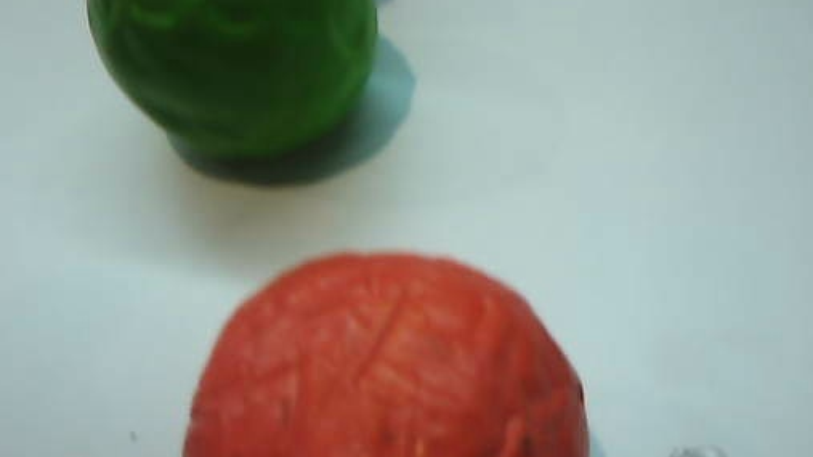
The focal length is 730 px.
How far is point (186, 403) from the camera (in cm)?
18.1
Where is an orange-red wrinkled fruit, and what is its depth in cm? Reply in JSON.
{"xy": [390, 428], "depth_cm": 10.4}
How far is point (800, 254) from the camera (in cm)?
20.7
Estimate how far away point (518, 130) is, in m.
0.24
